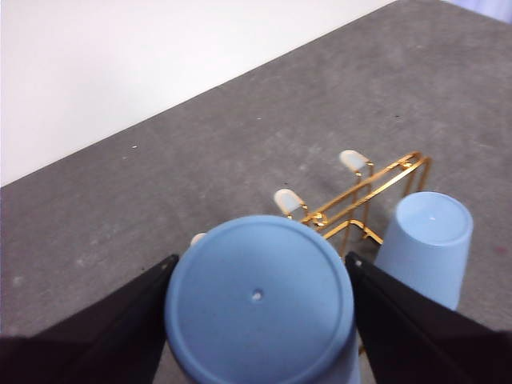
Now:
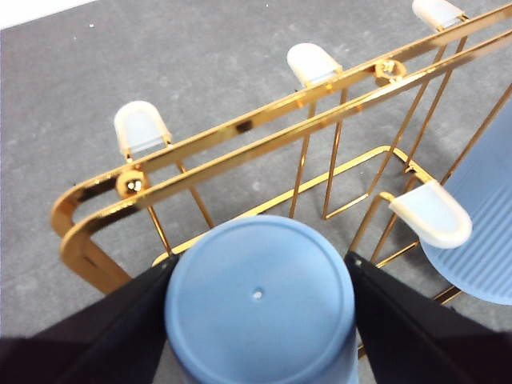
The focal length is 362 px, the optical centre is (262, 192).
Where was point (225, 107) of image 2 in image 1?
[238, 201]
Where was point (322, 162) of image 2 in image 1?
hidden
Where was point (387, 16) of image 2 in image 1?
[345, 119]
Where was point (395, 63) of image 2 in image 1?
[322, 215]
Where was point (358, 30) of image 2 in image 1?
[326, 132]
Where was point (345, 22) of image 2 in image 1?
[316, 127]
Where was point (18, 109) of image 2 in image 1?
[94, 217]
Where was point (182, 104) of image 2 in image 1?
[207, 202]
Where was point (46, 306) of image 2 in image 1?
hidden
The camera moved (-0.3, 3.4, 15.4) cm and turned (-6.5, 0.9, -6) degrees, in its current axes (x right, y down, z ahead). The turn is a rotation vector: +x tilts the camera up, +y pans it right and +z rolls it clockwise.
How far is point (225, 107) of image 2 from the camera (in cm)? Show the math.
Match in image 1: (238, 201)
Lens distortion: small
Corrected for the turn = (238, 201) rotated by (6.5, -0.9, 6) degrees = (234, 157)
Shift in y = 157 - 107 = 50 px
Pixels from centre = 157 - 192 = -35 px
Depth = (focal length * move down - pixels from centre * move ahead) / shift = (362 * 3.4 - (-35) * 15.4) / 50 = (1230.8 - (-539)) / 50 = 1769.8 / 50 = 35.4 cm
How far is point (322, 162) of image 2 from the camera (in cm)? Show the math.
Match in image 1: hidden, so can't triangulate
Depth by eye: about 31.9 cm
